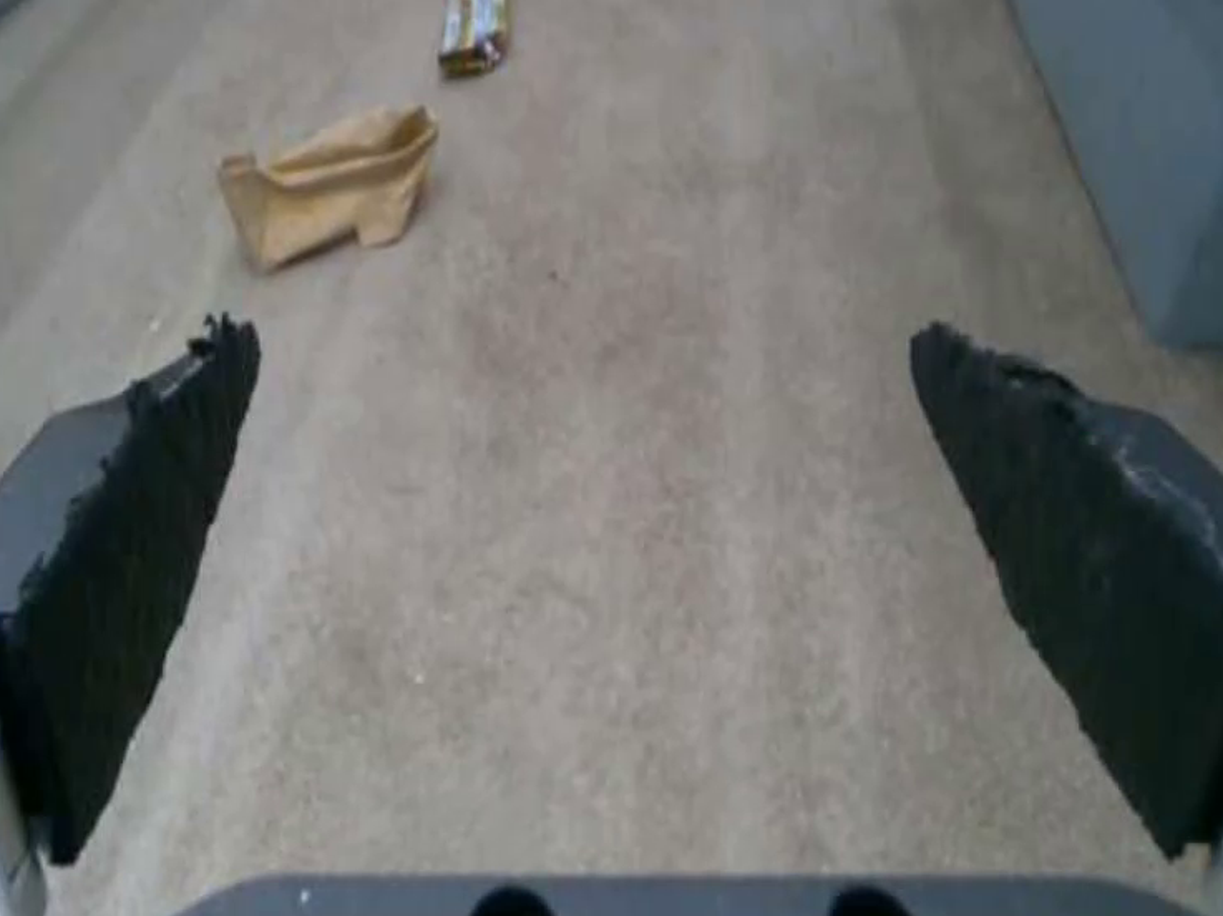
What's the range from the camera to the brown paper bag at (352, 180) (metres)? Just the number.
0.695
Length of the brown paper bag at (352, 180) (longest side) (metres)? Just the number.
0.167
